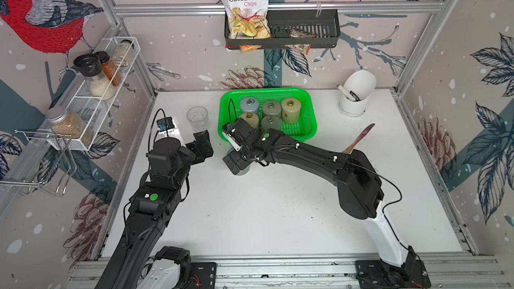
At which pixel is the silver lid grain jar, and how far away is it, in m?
(70, 125), 0.611 m
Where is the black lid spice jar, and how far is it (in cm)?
(89, 65), 68.7 cm
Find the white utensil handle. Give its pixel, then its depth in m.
(348, 95), 1.061 m
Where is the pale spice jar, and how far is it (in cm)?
(121, 50), 87.5 cm
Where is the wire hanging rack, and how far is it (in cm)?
(60, 135), 60.8 cm
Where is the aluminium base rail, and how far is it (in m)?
(285, 275), 0.757 m
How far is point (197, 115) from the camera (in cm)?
108.3
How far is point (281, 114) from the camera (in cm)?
107.9
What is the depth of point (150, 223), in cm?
48.9
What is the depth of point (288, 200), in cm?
89.0
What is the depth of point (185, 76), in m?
1.22
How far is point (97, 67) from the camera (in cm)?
70.3
